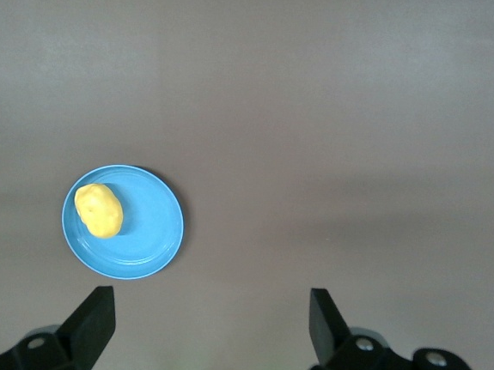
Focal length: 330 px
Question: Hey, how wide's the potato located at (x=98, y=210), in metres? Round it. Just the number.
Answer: 0.06

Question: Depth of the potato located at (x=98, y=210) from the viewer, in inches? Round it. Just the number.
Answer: 20

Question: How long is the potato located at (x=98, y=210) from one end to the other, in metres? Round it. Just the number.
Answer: 0.09

